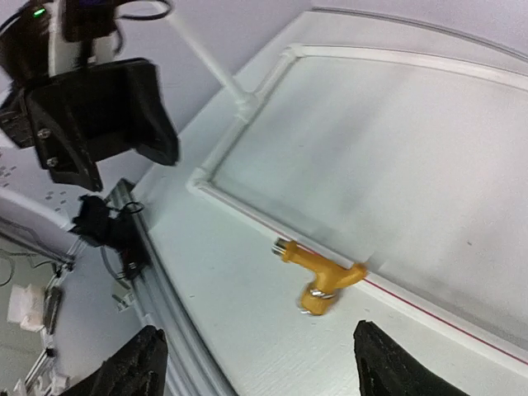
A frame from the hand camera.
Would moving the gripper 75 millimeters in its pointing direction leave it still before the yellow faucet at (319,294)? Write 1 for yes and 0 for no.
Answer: 1
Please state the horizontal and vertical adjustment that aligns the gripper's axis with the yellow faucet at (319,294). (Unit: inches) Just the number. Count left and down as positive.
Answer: (-2.8, 6.1)
